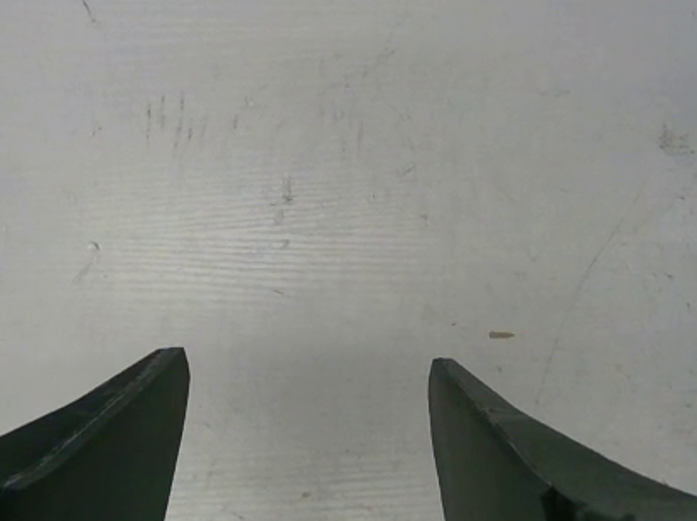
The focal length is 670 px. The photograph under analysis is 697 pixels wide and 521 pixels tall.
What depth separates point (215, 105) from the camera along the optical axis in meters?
0.33

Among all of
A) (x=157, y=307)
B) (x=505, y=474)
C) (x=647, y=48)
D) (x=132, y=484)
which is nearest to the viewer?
(x=505, y=474)

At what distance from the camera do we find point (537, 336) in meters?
0.33

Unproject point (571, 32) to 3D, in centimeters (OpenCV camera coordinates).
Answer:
(11.0, -11.3, 33.8)

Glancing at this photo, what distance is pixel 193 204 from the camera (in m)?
0.32

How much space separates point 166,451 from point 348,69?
24.1cm

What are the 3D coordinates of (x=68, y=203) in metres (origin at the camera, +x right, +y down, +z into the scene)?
(-0.136, -0.028, 0.318)

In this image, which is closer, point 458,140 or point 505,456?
point 505,456

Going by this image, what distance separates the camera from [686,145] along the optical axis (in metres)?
0.34

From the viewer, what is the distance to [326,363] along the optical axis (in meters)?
0.32

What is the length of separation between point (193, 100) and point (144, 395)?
236 millimetres

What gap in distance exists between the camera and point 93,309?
317mm

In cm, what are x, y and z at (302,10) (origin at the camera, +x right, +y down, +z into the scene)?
(-2.3, -12.2, 33.0)

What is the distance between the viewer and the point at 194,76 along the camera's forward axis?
0.33m

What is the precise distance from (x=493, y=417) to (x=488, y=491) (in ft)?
0.04

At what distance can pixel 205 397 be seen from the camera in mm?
318

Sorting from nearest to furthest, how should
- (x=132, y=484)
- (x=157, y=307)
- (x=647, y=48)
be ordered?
(x=132, y=484) < (x=157, y=307) < (x=647, y=48)

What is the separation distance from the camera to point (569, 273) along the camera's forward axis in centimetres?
33.2

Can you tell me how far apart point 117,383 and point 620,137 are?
0.961 feet

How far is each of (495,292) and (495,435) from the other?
240mm

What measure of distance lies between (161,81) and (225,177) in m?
0.06

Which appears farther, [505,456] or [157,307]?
[157,307]

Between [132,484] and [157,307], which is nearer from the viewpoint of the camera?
[132,484]
